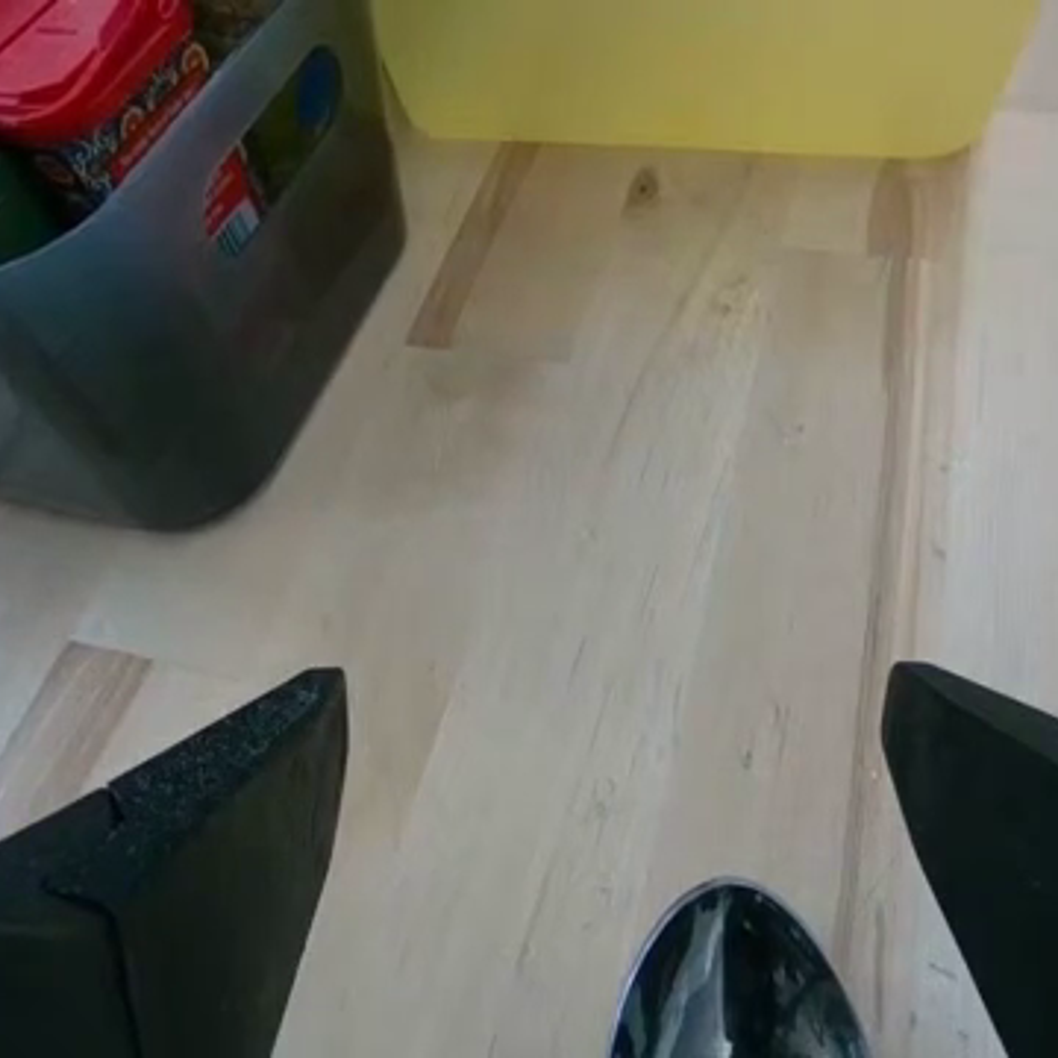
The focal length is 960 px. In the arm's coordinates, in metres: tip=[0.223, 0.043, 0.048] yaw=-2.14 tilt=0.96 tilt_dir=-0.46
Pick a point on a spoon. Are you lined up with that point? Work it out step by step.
Spoon: pixel (727, 985)
Spot straight below the gripper: (647, 863)
Gap right in the image ≈ 0.011 m
Gap up in the image ≈ -0.023 m
Image right, in the arm's axes = (cos(yaw), sin(yaw)) = (cos(-2.14), sin(-2.14)) = (-0.539, -0.842)
Image up, in the arm's axes = (-sin(yaw), cos(yaw)) = (0.842, -0.539)
Move = gap right * image right + gap up * image up = 0.011 * (-0.539, -0.842) + (-0.023) * (0.842, -0.539) = (-0.025, 0.003) m
New position = tip + move = (0.223, 0.043) + (-0.025, 0.003) = (0.198, 0.046) m
Length of the move = sqrt((-0.025)^2 + 0.003^2) = 0.025 m
Lined up (within 0.02 m)? 0.025 >= 0.02, so no
